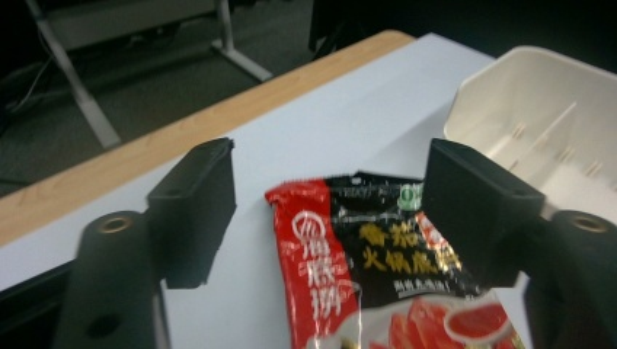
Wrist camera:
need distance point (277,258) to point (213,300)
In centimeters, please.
5.4

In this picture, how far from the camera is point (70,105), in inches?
56.2

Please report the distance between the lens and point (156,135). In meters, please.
0.360

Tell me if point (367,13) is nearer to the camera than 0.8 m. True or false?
false

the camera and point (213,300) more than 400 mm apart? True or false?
false

